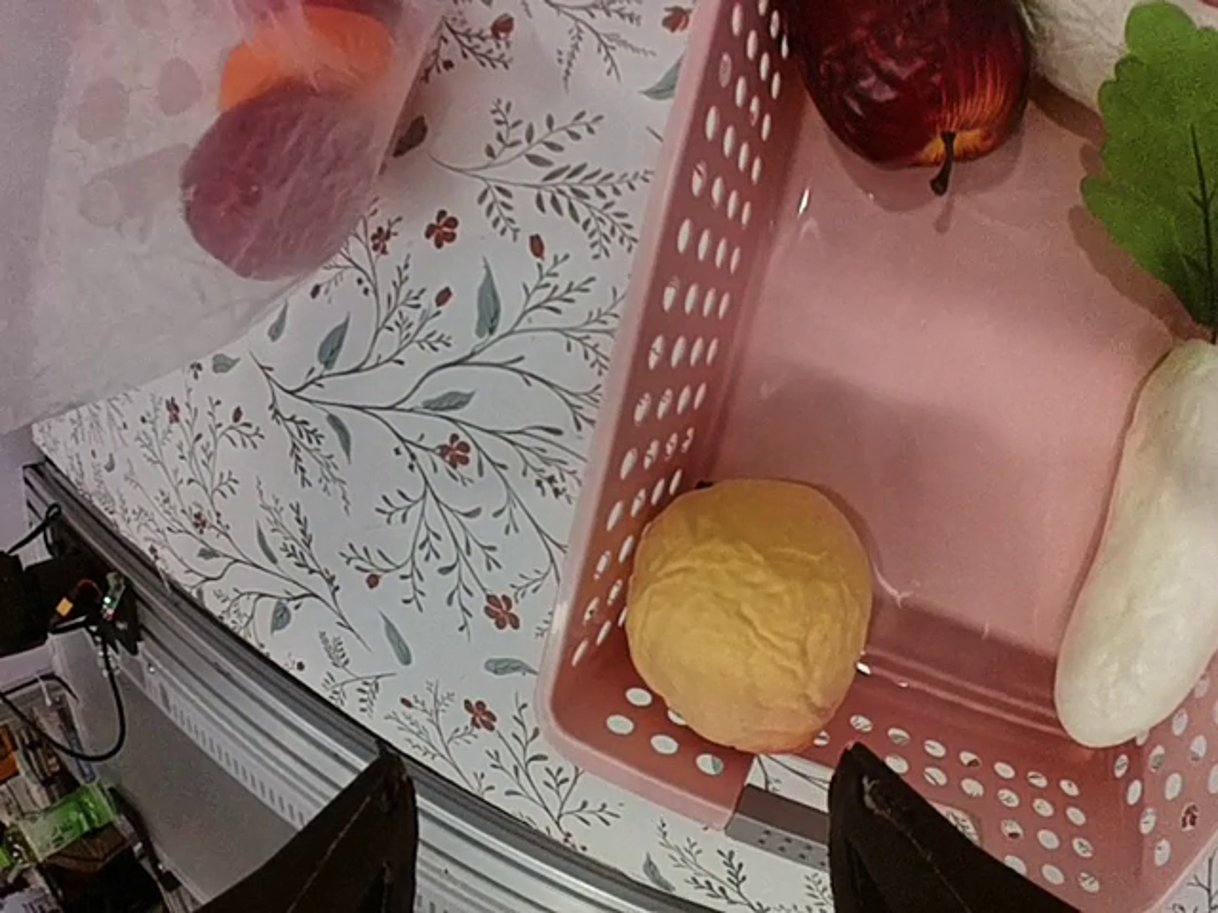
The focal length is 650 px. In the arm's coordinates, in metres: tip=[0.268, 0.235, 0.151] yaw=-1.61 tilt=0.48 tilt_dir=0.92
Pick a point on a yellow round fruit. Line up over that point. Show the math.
Yellow round fruit: pixel (750, 584)
Spot straight below the gripper: (726, 619)
Offset right in the picture ≈ 0.005 m
Offset up in the picture ≈ 0.008 m
Picture right, in the arm's axes = (cos(yaw), sin(yaw)) = (cos(-1.61), sin(-1.61)) = (-0.039, -0.999)
Picture up, in the arm's axes = (-sin(yaw), cos(yaw)) = (0.999, -0.039)
Move = offset right · picture right + offset up · picture up = 0.005 · (-0.039, -0.999) + 0.008 · (0.999, -0.039) = (0.008, -0.005) m
New position = tip + move = (0.268, 0.235) + (0.008, -0.005) = (0.276, 0.230) m
Distance to move = √(0.008² + (-0.005)²) = 0.009 m
Already lined up (within 0.02 m)? 0.009 < 0.02, so yes
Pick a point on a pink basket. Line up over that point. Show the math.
Pink basket: pixel (830, 324)
Spot straight below the gripper: (726, 619)
Offset right in the picture ≈ 0.017 m
Offset up in the picture ≈ 0.073 m
Picture right, in the arm's axes = (cos(yaw), sin(yaw)) = (cos(-1.61), sin(-1.61)) = (-0.039, -0.999)
Picture up, in the arm's axes = (-sin(yaw), cos(yaw)) = (0.999, -0.039)
Move = offset right · picture right + offset up · picture up = 0.017 · (-0.039, -0.999) + 0.073 · (0.999, -0.039) = (0.072, -0.020) m
New position = tip + move = (0.268, 0.235) + (0.072, -0.020) = (0.340, 0.215) m
Distance to move = √(0.072² + (-0.020)²) = 0.075 m
Already lined up (within 0.02 m)? 0.075 ≥ 0.02, so no
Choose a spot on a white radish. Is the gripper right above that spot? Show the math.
White radish: pixel (1139, 645)
Spot straight below the gripper: (726, 619)
Offset right in the picture ≈ 0.119 m
Offset up in the picture ≈ -0.013 m
Picture right, in the arm's axes = (cos(yaw), sin(yaw)) = (cos(-1.61), sin(-1.61)) = (-0.039, -0.999)
Picture up, in the arm's axes = (-sin(yaw), cos(yaw)) = (0.999, -0.039)
Move = offset right · picture right + offset up · picture up = 0.119 · (-0.039, -0.999) + (-0.013) · (0.999, -0.039) = (-0.018, -0.118) m
New position = tip + move = (0.268, 0.235) + (-0.018, -0.118) = (0.250, 0.117) m
Distance to move = √((-0.018)² + (-0.118)²) = 0.119 m
Lined up (within 0.02 m)? 0.119 ≥ 0.02, so no
